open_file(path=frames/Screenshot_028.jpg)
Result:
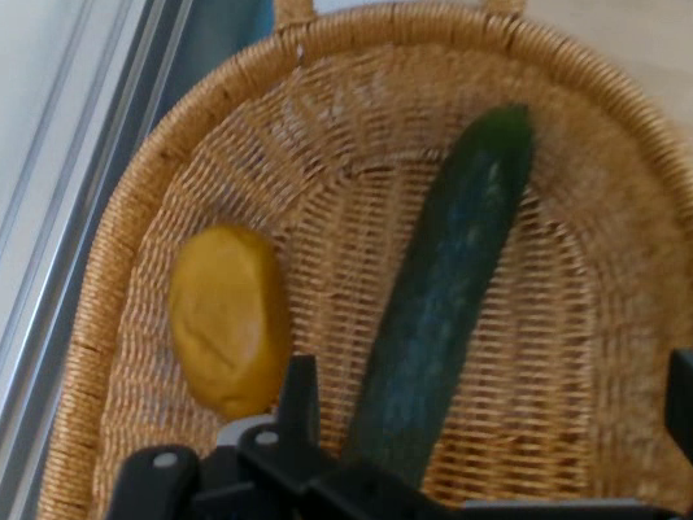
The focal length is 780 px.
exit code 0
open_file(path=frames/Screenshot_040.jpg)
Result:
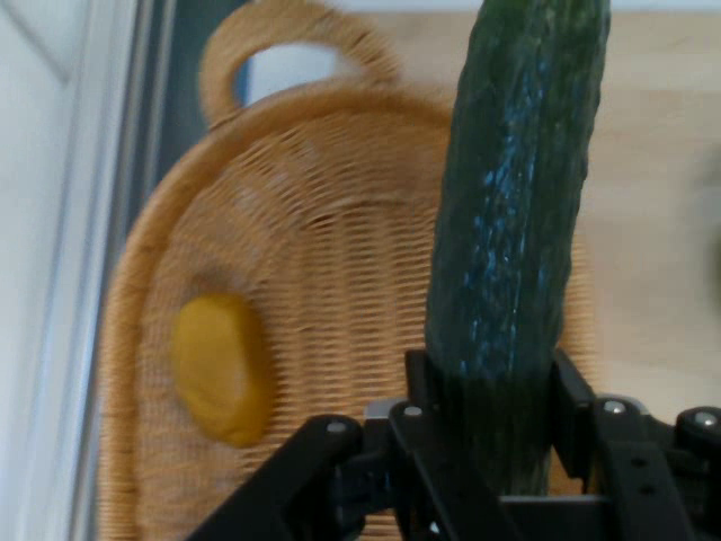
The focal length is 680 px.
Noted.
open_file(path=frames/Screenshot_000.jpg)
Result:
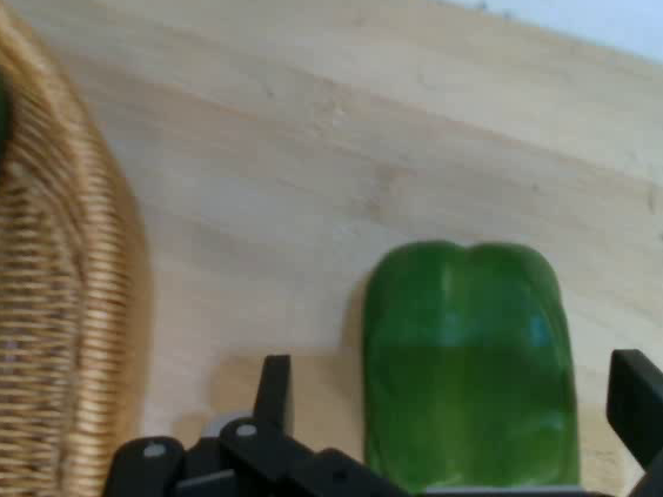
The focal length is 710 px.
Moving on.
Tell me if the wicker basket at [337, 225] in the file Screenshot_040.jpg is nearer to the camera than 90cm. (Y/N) Y.
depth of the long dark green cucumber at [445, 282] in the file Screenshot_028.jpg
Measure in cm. Roughly 33.5cm.
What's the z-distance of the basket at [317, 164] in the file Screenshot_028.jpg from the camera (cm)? Roughly 40.5cm.
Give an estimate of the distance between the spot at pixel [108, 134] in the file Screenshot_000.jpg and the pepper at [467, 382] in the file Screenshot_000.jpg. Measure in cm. Roughly 18.4cm.
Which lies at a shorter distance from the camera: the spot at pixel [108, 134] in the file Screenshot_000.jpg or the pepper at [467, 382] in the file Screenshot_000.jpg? The pepper at [467, 382] in the file Screenshot_000.jpg.
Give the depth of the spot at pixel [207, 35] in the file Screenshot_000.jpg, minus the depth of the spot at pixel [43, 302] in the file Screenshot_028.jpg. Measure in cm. -18.0cm.
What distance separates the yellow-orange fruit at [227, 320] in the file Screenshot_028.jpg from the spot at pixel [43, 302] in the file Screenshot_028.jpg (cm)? Roughly 18.2cm.
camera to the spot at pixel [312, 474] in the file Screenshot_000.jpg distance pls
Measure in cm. Roughly 11.1cm.
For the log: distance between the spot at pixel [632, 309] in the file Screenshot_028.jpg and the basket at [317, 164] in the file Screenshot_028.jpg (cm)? Roughly 16.9cm.
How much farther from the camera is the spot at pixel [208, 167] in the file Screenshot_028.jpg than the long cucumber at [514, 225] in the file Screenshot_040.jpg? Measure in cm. 24.0cm.
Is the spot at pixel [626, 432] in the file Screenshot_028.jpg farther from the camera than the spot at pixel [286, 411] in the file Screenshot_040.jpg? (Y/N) N.
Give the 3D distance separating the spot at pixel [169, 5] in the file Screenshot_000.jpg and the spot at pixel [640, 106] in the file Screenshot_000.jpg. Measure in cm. Roughly 19.1cm.
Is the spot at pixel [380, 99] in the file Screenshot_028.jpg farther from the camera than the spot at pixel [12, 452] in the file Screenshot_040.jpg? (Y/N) N.
